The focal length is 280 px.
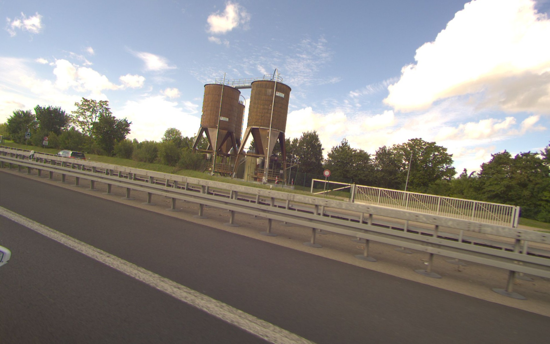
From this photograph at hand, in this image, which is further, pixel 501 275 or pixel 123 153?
pixel 123 153

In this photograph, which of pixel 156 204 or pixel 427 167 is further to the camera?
pixel 427 167

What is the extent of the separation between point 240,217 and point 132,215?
3736mm

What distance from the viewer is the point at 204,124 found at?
48.8 meters

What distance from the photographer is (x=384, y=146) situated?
47.7m

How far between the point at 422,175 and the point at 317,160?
19607mm

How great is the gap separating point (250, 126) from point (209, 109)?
30.8ft

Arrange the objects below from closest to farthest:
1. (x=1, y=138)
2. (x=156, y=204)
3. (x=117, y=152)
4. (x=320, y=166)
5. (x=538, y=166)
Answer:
1. (x=156, y=204)
2. (x=538, y=166)
3. (x=117, y=152)
4. (x=320, y=166)
5. (x=1, y=138)

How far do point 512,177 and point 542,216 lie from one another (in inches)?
208

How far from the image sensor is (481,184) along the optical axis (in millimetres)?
38994

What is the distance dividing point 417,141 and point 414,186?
7.05 meters

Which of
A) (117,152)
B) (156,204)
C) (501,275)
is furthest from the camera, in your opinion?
(117,152)

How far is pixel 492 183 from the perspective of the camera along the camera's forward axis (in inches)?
1451

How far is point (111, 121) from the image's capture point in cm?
4472

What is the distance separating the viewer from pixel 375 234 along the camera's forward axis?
20.2 ft

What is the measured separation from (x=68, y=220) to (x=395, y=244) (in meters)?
7.24

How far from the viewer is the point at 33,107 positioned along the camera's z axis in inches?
2423

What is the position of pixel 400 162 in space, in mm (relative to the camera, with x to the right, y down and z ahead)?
(20120, -2580, 45613)

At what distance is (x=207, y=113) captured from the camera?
48.5 m

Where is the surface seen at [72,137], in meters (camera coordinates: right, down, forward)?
(-38.44, -7.75, 53.46)

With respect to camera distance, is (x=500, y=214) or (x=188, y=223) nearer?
(x=188, y=223)

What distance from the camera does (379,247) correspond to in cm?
835

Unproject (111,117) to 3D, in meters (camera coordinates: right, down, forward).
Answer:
(-27.41, -10.03, 47.07)
